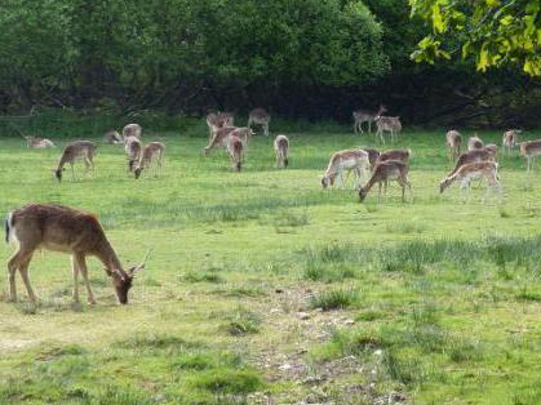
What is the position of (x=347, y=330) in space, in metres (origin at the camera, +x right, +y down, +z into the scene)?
(0.73, 1.20, 10.45)

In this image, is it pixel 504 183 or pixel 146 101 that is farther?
pixel 146 101

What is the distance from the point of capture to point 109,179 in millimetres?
29047

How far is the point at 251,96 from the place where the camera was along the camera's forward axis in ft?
183

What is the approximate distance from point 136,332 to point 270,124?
42.2 m

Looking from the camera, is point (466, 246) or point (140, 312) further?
point (466, 246)

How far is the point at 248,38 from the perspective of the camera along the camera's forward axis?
48857mm

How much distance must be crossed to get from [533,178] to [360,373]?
2003cm

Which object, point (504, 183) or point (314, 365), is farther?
point (504, 183)

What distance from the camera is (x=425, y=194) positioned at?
82.7 ft

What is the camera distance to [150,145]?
30759mm

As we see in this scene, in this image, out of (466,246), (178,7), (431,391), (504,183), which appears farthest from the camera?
(178,7)

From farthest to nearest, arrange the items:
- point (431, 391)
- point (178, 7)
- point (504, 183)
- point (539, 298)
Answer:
1. point (178, 7)
2. point (504, 183)
3. point (539, 298)
4. point (431, 391)

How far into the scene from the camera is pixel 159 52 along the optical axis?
4764 centimetres

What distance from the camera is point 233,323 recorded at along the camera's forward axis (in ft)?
36.6

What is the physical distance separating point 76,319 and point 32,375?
99.3 inches

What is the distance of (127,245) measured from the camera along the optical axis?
1708 centimetres

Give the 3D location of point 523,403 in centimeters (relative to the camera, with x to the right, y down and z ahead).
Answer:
(180, 143, 792)

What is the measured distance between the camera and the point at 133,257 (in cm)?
1598

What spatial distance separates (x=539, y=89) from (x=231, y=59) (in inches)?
616

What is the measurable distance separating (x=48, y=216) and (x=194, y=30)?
3630 centimetres

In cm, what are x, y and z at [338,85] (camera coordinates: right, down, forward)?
(324, -553, 5233)

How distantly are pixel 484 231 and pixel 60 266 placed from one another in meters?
6.85
